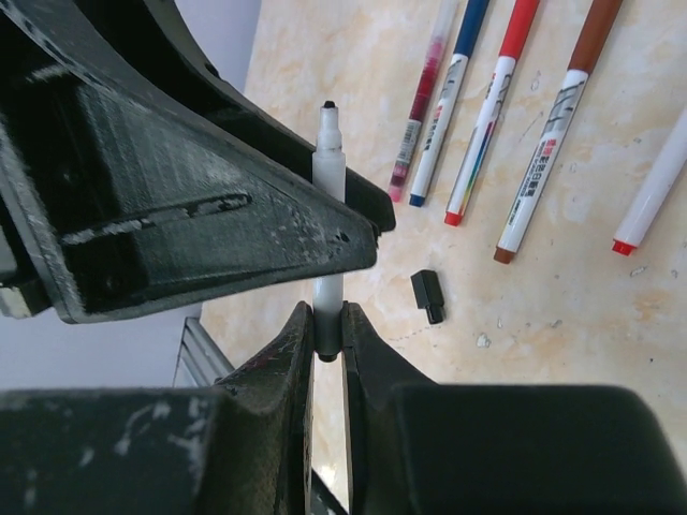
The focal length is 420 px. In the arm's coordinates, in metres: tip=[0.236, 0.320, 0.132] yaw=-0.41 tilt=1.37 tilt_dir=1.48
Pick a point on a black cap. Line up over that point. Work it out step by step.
Black cap: at (425, 281)
Where the gripper would land: (332, 318)
Error right in the image: about -0.055 m (as if seen from straight overhead; perspective puts the point's pixel right of the landing spot)
Error up in the image: about 0.043 m
Image right, in the arm's axes = (cos(yaw), sin(yaw)) = (cos(-0.41), sin(-0.41)) = (0.917, -0.399)
Image up, in the arm's axes = (-sin(yaw), cos(yaw)) = (0.399, 0.917)
Move = error right * image right + error up * image up = -0.055 * (0.917, -0.399) + 0.043 * (0.399, 0.917) = (-0.033, 0.061) m
Goal = tip + move = (0.236, 0.320) + (-0.033, 0.061) = (0.203, 0.381) m
Length of the move = sqrt((-0.033)^2 + 0.061^2) = 0.069 m
Lined up to begin with (within 0.02 m)? 0.069 >= 0.02, so no
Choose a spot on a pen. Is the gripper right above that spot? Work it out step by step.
Pen: at (556, 123)
Where the gripper would land: (332, 318)
Error right in the image: about 0.041 m
Error up in the image: about 0.101 m
Image right, in the arm's axes = (cos(yaw), sin(yaw)) = (cos(-0.41), sin(-0.41)) = (0.917, -0.399)
Image up, in the arm's axes = (-sin(yaw), cos(yaw)) = (0.399, 0.917)
Move = error right * image right + error up * image up = 0.041 * (0.917, -0.399) + 0.101 * (0.399, 0.917) = (0.078, 0.076) m
Goal = tip + move = (0.236, 0.320) + (0.078, 0.076) = (0.314, 0.396) m
Length of the move = sqrt(0.078^2 + 0.076^2) = 0.109 m
Lined up (within 0.02 m)? 0.109 >= 0.02, so no
